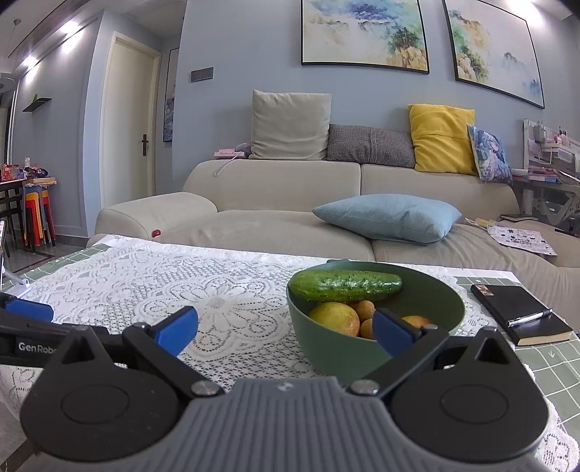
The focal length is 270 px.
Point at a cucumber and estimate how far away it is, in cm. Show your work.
Pixel: (346, 286)
Endpoints: (344, 302), (345, 270)
Span in pixels = √((345 − 344)² + (302 − 270)²) = 32 px
Actual span ≈ 3.8 cm
Distance from the camera = focal length × actual span ÷ span in pixels = 270 × 3.8 ÷ 32 = 32.1 cm
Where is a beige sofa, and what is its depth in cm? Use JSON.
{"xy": [290, 203], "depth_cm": 137.3}
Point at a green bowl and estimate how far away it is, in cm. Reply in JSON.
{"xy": [431, 291], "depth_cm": 30.6}
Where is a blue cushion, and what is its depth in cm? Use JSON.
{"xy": [388, 218], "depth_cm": 78.6}
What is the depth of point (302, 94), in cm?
138.4
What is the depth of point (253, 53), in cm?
143.8
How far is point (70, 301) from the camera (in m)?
0.366
